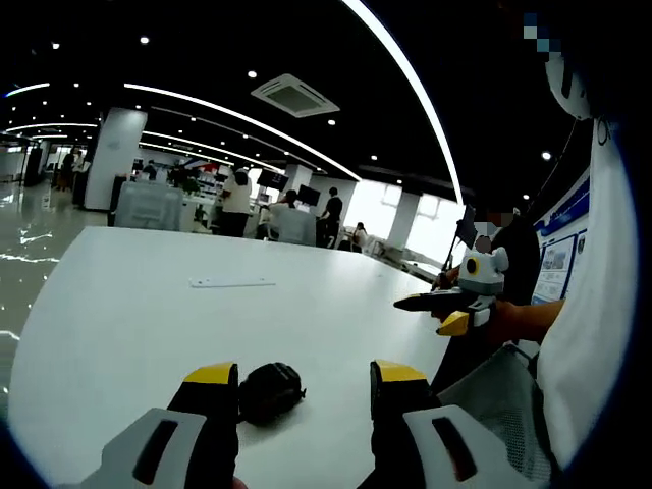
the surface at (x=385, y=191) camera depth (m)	5.92
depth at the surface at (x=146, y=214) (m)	0.99
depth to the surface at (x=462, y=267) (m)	0.30
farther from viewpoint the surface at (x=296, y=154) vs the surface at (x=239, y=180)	surface at (x=296, y=154)
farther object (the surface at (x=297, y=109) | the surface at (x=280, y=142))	surface at (x=280, y=142)
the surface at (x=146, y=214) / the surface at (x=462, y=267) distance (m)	1.45
